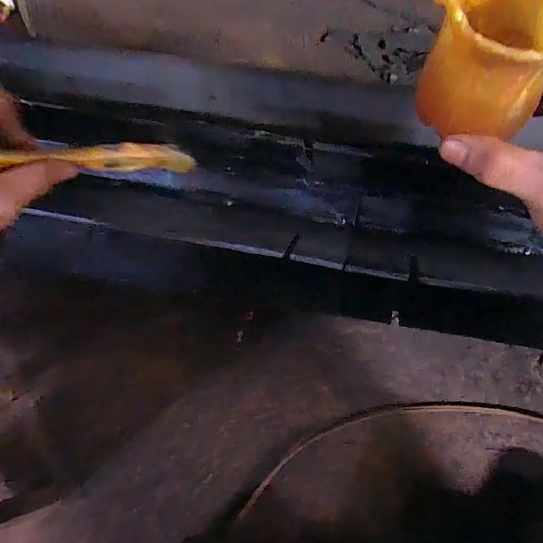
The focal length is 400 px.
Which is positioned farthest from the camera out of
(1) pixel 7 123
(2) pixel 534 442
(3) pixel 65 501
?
(3) pixel 65 501

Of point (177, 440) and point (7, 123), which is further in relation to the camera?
point (177, 440)

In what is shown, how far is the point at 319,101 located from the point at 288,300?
0.300m

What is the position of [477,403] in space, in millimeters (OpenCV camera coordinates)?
(297, 190, 532)

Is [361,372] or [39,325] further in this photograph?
[39,325]

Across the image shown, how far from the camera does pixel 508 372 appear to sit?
0.532 metres

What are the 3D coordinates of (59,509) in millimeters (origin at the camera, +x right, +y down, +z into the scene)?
(-280, 325, 586)

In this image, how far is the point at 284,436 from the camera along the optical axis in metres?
0.563

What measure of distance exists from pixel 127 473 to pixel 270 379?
0.237 metres

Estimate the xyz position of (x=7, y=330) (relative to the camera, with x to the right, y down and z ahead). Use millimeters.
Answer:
(-371, 87, 642)

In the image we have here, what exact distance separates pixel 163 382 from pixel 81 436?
13.5 centimetres

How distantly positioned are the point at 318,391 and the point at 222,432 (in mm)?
147

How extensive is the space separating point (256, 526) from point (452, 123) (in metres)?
0.540

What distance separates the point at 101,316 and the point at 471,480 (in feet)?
1.894

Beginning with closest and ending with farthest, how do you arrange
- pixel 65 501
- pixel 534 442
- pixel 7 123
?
pixel 7 123 < pixel 534 442 < pixel 65 501

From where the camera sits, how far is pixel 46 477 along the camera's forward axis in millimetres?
601

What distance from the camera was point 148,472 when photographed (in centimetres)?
58.7

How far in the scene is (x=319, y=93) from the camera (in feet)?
1.174

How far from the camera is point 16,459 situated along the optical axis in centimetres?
61.1

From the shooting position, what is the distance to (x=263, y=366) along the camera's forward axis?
584mm

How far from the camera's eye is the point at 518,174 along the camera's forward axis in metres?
0.174

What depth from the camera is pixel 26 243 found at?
24.19 inches

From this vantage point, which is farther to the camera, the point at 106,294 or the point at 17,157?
the point at 106,294
